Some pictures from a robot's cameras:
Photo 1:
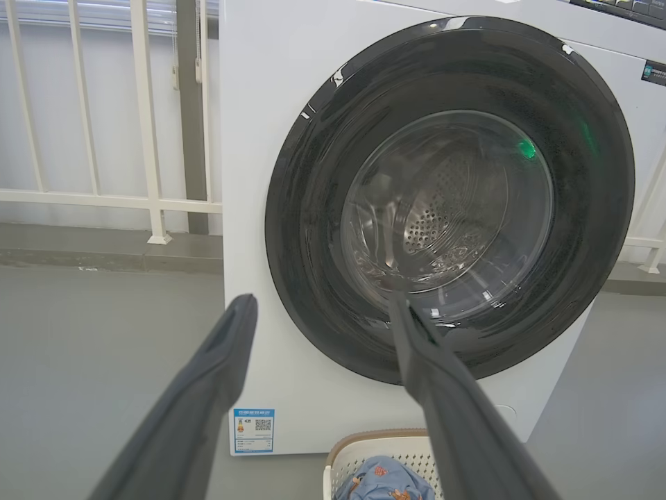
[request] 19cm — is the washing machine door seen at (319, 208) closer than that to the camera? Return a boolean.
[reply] false
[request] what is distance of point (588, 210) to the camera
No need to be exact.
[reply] 43cm
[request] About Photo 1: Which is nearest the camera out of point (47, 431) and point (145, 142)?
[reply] point (47, 431)
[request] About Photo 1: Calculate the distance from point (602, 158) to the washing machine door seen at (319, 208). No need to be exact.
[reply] 34cm
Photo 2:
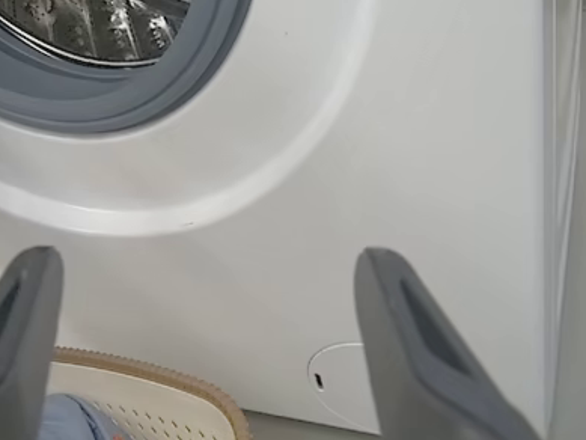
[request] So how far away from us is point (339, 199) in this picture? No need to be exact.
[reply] 42cm
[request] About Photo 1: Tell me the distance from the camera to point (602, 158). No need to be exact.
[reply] 40cm
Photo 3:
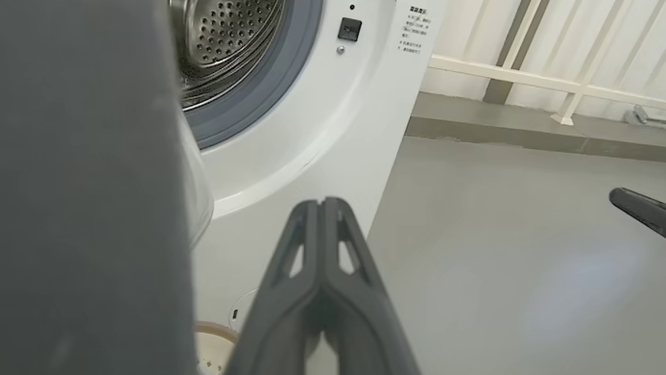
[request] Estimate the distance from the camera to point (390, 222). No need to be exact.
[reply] 100cm
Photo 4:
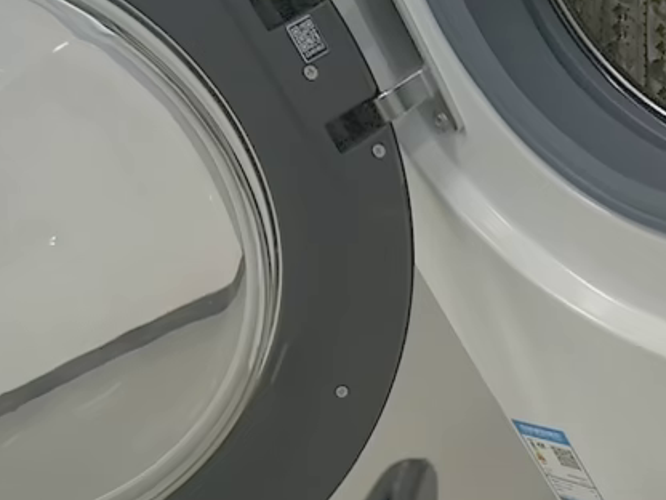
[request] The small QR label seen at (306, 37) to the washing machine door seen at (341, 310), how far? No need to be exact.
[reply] 15cm
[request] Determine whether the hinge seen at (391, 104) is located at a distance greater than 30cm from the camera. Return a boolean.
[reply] true
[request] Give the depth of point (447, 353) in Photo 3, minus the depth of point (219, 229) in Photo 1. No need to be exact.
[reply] -33cm
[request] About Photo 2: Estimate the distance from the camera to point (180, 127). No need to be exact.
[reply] 44cm
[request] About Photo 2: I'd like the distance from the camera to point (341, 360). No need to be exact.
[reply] 51cm
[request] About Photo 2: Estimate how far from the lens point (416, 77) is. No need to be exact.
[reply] 35cm
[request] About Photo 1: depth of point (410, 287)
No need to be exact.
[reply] 51cm
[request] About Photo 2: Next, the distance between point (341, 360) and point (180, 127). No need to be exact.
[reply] 19cm
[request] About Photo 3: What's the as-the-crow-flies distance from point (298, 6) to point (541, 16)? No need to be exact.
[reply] 112cm
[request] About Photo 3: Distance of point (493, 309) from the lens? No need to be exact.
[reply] 86cm
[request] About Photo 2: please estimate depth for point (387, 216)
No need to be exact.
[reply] 41cm
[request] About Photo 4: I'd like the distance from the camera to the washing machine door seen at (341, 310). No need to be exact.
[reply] 47cm
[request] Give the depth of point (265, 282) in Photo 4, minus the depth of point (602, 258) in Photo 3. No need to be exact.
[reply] -63cm
